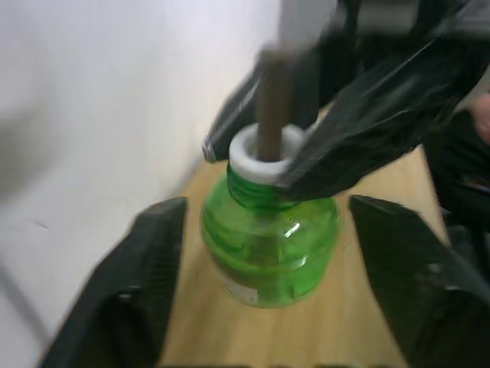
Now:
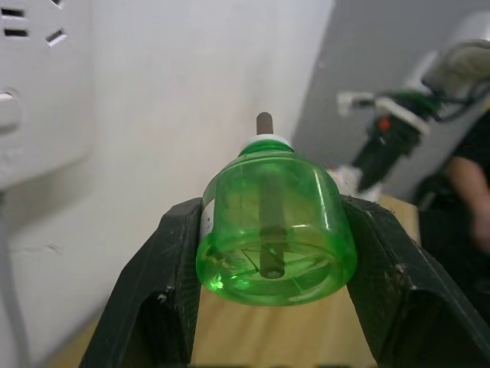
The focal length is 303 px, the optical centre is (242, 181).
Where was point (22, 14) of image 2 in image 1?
out of view
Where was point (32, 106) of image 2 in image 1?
out of view
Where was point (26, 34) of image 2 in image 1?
out of view
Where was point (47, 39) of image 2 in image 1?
out of view
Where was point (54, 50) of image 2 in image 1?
out of view
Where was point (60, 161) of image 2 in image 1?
out of view
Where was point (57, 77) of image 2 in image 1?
out of view
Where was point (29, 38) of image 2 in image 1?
out of view
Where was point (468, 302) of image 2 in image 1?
on the gripper
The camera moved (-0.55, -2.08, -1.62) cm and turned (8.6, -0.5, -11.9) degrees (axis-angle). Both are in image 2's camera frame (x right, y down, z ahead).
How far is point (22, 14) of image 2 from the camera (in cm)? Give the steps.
Same point in image 1: out of view, so can't triangulate
Estimated depth ≈ 11.0 cm
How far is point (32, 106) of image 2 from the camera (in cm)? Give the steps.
Same point in image 1: out of view, so can't triangulate
Estimated depth ≈ 12.3 cm
